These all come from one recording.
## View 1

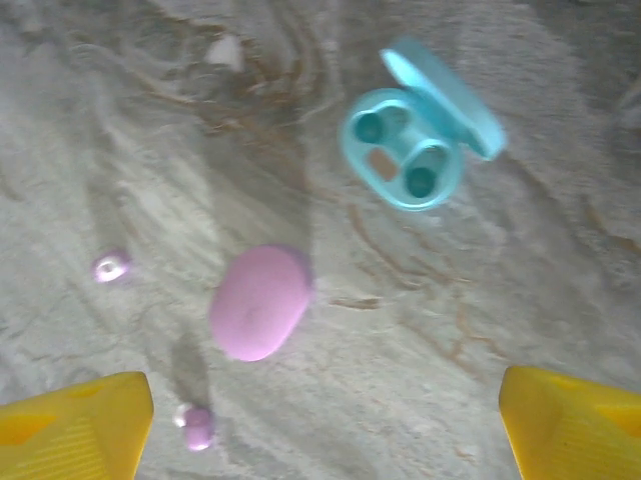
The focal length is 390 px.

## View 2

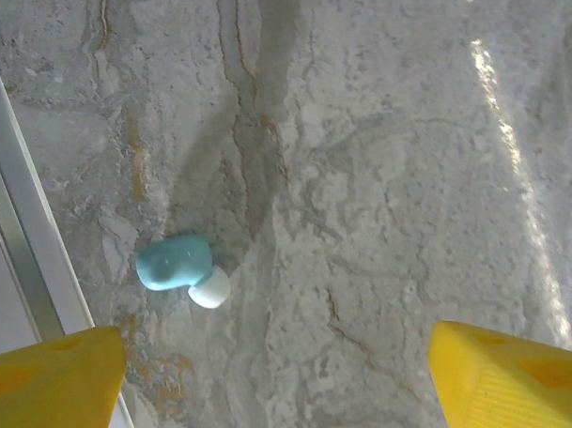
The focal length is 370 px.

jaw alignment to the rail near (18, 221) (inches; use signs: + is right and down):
-3, -1
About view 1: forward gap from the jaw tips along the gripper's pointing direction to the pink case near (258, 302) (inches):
3
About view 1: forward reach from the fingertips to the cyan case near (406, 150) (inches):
4
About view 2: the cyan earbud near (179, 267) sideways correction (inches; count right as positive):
-1
